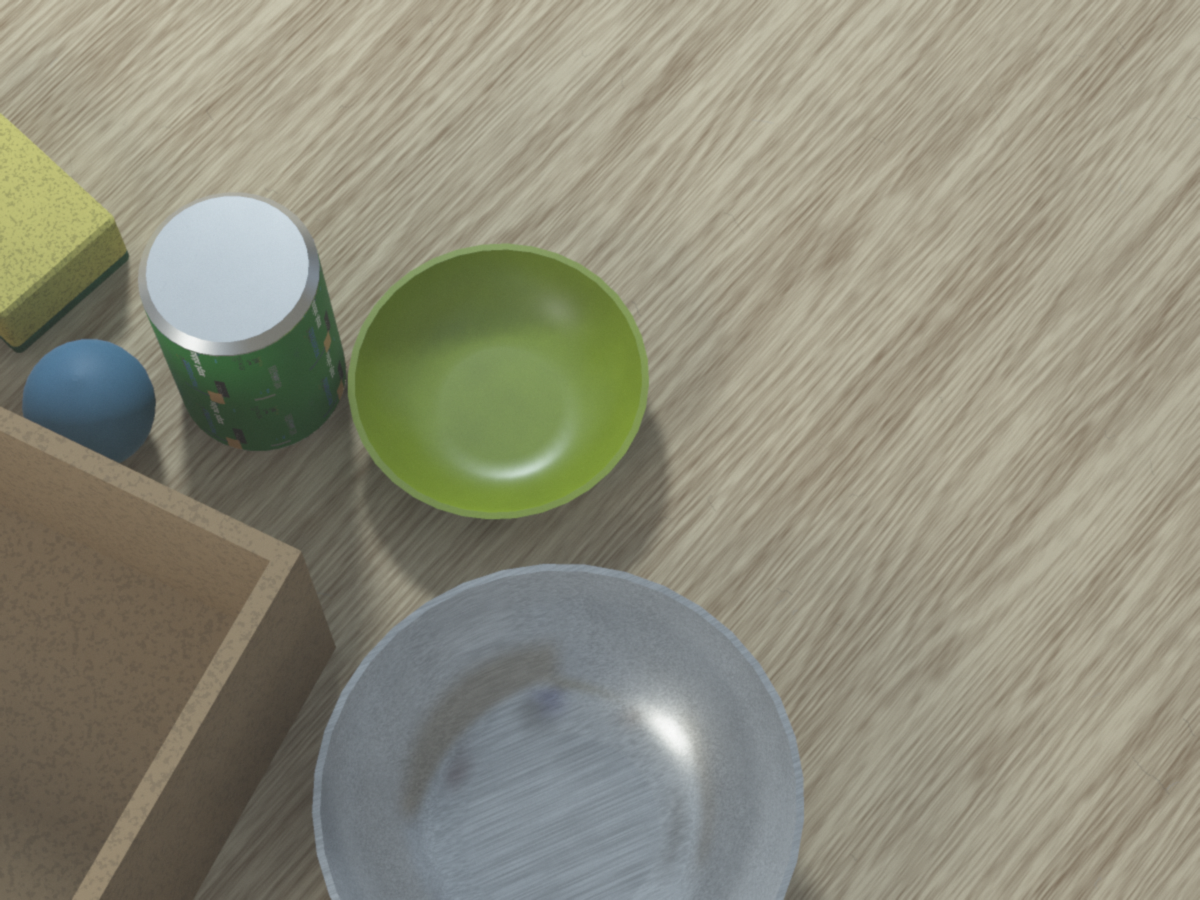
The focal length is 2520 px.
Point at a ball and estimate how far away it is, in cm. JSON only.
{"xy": [92, 397], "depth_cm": 106.2}
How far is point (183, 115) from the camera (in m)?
1.176
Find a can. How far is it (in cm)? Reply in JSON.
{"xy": [244, 320], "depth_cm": 101.4}
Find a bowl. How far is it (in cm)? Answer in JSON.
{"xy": [498, 381], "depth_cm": 111.8}
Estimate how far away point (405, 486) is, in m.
1.070
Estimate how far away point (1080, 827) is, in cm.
104.2
